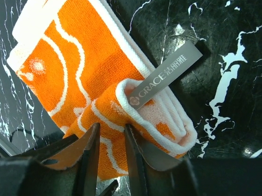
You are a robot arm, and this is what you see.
The width of the grey label seen at (164, 73) is 13 mm.
Measured along its longest side, the grey label seen at (164, 73) is about 54 mm.
The depth at the grey label seen at (164, 73) is 116 mm.
